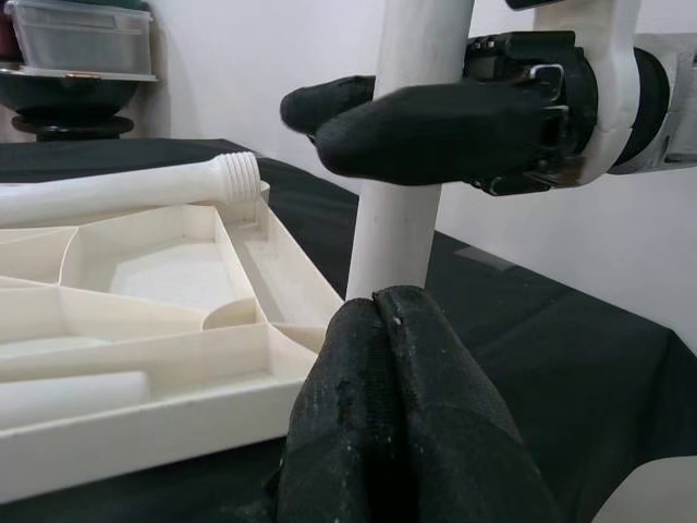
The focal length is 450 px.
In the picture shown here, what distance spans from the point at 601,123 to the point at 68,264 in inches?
12.33

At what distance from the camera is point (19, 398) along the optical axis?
16.2cm

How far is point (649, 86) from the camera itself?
6.27 inches

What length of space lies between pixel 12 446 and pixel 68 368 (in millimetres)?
48

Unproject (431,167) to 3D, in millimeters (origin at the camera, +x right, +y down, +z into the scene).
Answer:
(23, -28, 129)

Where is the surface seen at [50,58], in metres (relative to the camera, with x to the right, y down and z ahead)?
(-0.634, -0.424, 0.906)

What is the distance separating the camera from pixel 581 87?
0.488ft

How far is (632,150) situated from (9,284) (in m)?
0.325

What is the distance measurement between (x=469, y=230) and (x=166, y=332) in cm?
36.3

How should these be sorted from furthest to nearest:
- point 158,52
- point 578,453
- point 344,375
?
point 158,52 → point 578,453 → point 344,375

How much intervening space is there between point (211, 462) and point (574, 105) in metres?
0.200

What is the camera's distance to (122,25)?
944 millimetres

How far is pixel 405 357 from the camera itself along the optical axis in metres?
0.068

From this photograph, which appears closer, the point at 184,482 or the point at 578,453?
the point at 184,482

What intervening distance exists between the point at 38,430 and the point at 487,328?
11.63 inches

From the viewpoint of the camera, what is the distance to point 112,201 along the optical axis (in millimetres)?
359

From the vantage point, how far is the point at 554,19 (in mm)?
161

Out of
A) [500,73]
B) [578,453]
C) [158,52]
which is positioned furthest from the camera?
[158,52]

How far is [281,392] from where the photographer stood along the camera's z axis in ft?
0.616

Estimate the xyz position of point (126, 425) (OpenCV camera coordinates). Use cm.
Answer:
(-8.4, 6.0, 16.1)

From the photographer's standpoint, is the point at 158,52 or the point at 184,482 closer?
the point at 184,482

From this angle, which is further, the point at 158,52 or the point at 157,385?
the point at 158,52

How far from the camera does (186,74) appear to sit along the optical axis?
0.934m
